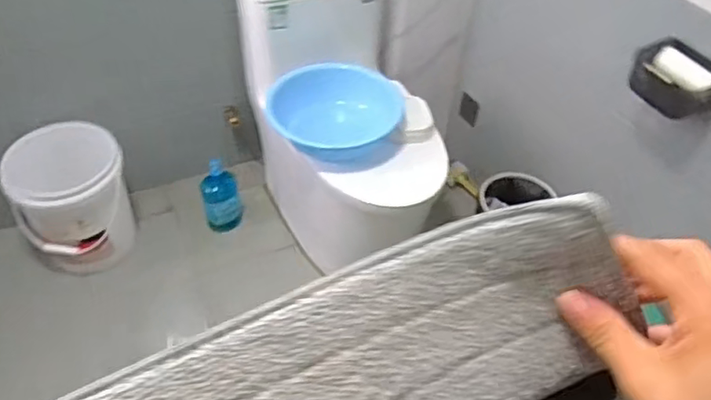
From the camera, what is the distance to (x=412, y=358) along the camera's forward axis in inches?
12.14

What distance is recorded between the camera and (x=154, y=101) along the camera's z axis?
62.83 inches

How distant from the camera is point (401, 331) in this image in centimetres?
30.9

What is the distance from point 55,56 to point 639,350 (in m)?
1.461

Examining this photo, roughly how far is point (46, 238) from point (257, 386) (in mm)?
1374

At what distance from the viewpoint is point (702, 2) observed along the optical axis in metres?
1.137

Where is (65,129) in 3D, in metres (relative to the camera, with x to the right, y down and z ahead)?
(-0.704, -0.172, 1.419)

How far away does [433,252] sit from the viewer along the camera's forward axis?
1.026 feet

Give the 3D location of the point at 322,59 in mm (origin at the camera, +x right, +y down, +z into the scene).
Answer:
(-83, -353, 1489)

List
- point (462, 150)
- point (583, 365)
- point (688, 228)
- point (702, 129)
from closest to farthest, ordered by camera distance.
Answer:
point (583, 365)
point (702, 129)
point (688, 228)
point (462, 150)

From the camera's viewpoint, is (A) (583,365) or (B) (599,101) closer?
(A) (583,365)

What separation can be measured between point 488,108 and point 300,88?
0.631 metres

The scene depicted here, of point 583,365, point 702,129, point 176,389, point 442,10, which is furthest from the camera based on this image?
point 442,10

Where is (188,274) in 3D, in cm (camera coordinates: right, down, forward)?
(-43.0, 19.1, 151.2)

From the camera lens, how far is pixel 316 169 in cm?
137.5

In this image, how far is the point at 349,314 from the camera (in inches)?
12.08

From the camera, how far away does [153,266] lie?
1.550 meters

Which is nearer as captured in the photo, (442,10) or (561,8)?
(561,8)

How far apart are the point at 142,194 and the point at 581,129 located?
1185 millimetres

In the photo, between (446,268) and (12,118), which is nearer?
(446,268)

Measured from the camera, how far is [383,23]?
5.336 feet

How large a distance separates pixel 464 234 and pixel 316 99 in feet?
3.703

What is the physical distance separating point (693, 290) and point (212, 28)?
4.944 feet
